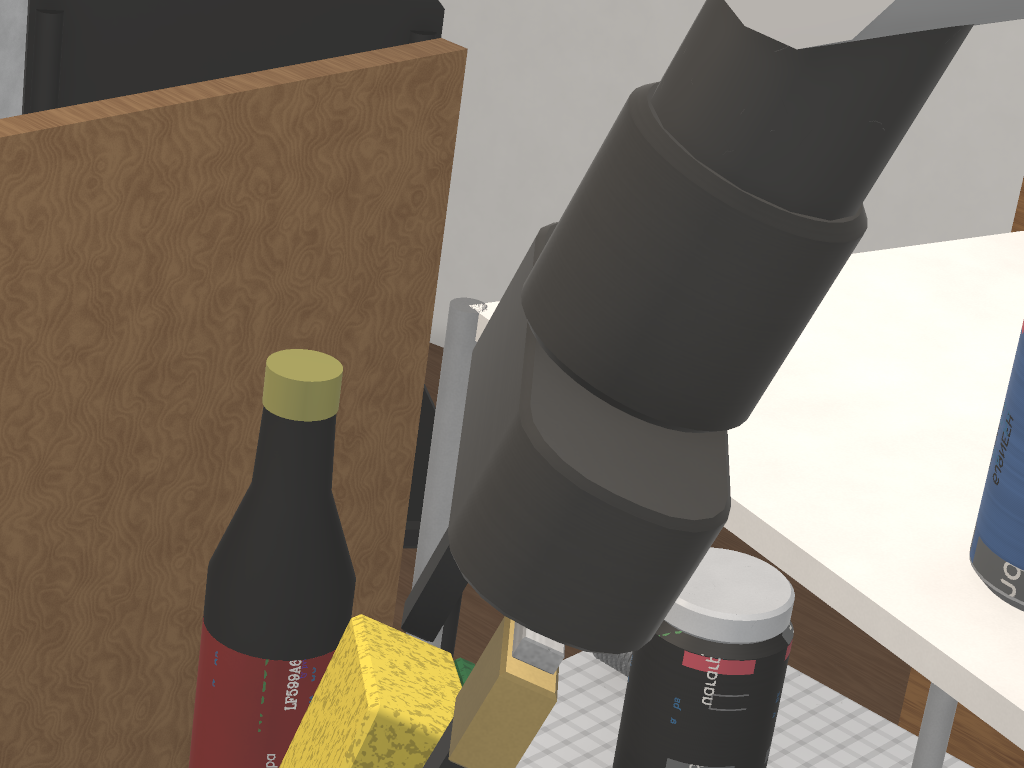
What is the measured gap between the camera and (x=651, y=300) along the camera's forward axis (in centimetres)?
54.0

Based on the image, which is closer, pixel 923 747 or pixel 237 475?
pixel 923 747

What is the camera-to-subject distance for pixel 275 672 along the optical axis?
1.020 m

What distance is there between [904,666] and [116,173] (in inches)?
85.88

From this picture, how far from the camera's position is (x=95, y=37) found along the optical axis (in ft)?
8.395

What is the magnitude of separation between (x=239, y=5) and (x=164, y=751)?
4.305 feet

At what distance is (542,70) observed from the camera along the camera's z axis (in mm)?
3709

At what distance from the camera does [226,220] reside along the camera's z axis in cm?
128.5

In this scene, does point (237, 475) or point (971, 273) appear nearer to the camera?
point (971, 273)

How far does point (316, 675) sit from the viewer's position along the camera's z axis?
1.028m

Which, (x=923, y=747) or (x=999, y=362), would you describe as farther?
(x=923, y=747)

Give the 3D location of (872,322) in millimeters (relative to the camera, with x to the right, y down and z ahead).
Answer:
(126, -21, 891)

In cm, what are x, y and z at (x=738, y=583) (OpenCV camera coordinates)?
(10.0, 8.8, 113.3)

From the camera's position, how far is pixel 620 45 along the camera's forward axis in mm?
3629

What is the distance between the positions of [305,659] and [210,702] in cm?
4.7

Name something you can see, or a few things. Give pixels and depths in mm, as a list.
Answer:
- bottle (275,577): 1007 mm

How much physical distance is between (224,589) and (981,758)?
2.331ft

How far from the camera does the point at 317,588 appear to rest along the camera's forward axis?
101.2cm
